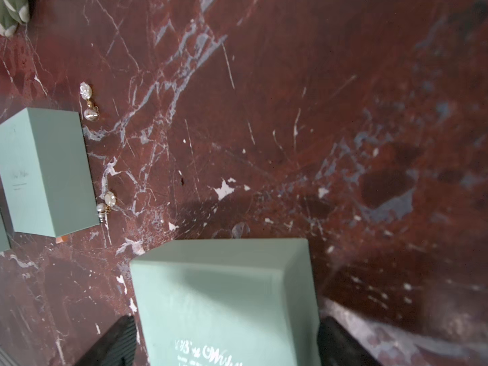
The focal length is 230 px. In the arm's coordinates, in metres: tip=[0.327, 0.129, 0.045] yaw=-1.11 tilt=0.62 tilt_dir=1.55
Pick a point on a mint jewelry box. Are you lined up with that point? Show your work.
Mint jewelry box: at (223, 290)
Where the gripper would land if lowered straight down: (226, 325)
Offset right in the picture ≈ 0.000 m
Offset up in the picture ≈ 0.017 m
Picture right, in the arm's axes = (cos(yaw), sin(yaw)) = (cos(-1.11), sin(-1.11)) = (0.445, -0.896)
Picture up, in the arm's axes = (-sin(yaw), cos(yaw)) = (0.896, 0.445)
Move = offset right * picture right + offset up * picture up = 0.000 * (0.445, -0.896) + 0.017 * (0.896, 0.445) = (0.015, 0.008) m
Target = tip + move = (0.327, 0.129) + (0.015, 0.008) = (0.342, 0.137) m
Distance to move = sqrt(0.015^2 + 0.008^2) = 0.017 m
Lined up (within 0.02 m)? 0.017 < 0.02, so yes
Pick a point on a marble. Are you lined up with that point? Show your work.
Marble: at (363, 97)
Where the gripper would land if lowered straight down: (226, 325)
Offset right in the picture ≈ 0.040 m
Offset up in the picture ≈ 0.086 m
Picture right, in the arm's axes = (cos(yaw), sin(yaw)) = (cos(-1.11), sin(-1.11)) = (0.445, -0.896)
Picture up, in the arm's axes = (-sin(yaw), cos(yaw)) = (0.896, 0.445)
Move = offset right * picture right + offset up * picture up = 0.040 * (0.445, -0.896) + 0.086 * (0.896, 0.445) = (0.095, 0.002) m
Target = tip + move = (0.327, 0.129) + (0.095, 0.002) = (0.422, 0.131) m
Distance to move = sqrt(0.095^2 + 0.002^2) = 0.095 m
Lined up (within 0.02 m)? 0.095 >= 0.02, so no
